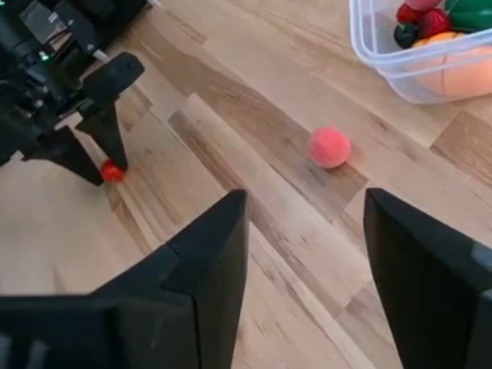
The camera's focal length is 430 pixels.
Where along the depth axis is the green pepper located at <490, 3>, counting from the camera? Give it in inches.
11.4in
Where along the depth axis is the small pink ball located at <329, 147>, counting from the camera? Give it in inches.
12.9in
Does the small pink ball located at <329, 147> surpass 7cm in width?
no
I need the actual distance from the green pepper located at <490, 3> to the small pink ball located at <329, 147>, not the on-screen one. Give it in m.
0.148m
